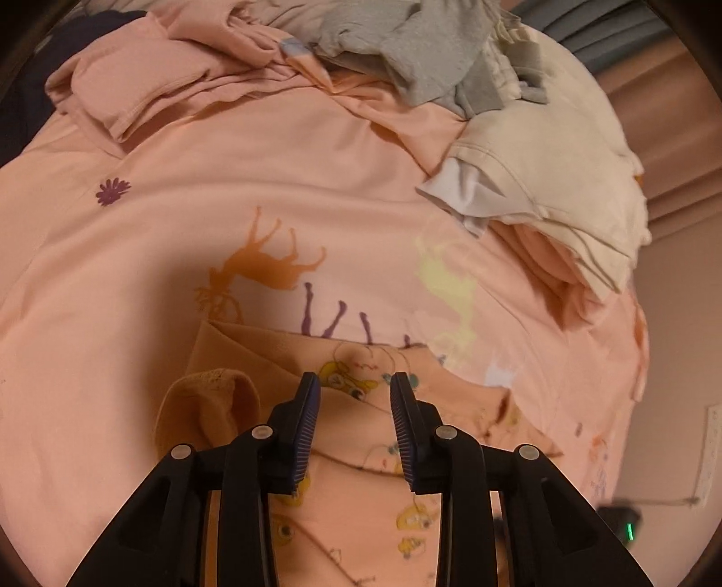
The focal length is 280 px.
Input: Which is the far one, the point at (381, 238) or the point at (270, 273)?
Output: the point at (381, 238)
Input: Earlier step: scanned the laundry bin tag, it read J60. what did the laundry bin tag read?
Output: The laundry bin tag read J60.
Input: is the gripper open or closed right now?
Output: The gripper is open.
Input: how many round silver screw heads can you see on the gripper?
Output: four
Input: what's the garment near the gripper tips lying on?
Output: a peach sheet with animal prints
